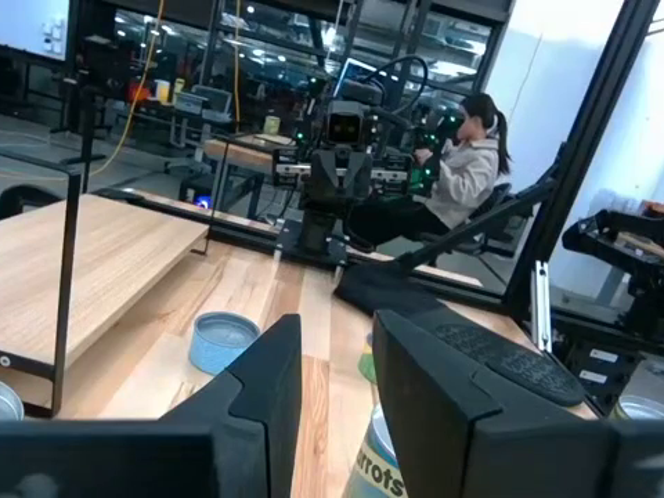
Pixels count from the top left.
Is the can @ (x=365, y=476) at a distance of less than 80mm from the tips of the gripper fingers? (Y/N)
N

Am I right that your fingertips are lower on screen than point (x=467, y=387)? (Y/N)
N

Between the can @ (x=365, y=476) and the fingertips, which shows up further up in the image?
the fingertips

